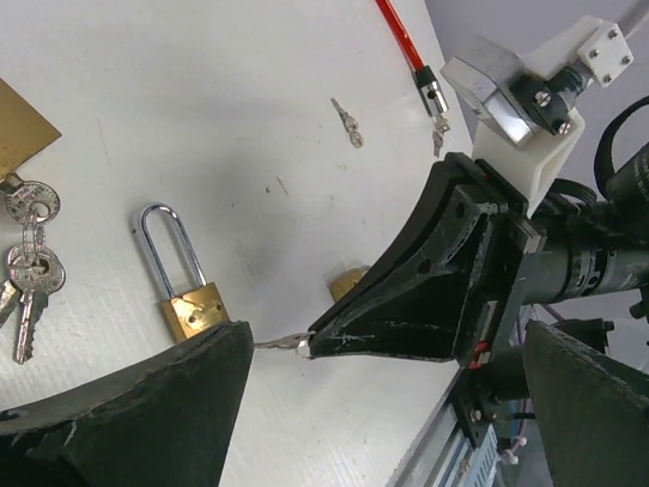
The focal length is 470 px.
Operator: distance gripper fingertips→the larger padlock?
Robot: 126 mm.
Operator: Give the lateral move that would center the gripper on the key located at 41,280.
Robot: Left 137 mm.
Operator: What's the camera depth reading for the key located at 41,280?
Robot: 185 mm.
